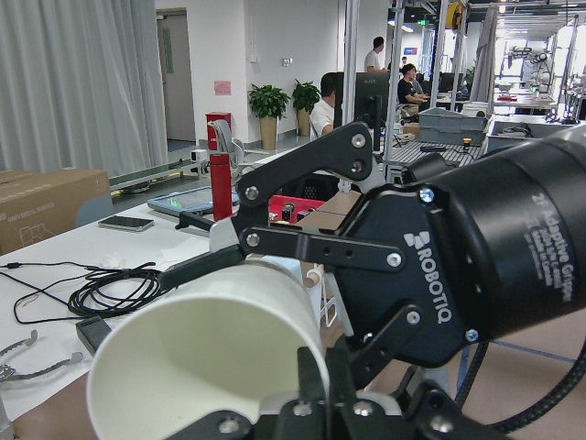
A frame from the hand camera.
**Question:** How far are the pincers' tips from the white cup seen at (212, 347)? No need to be exact.
**Answer:** It measures 7 centimetres.

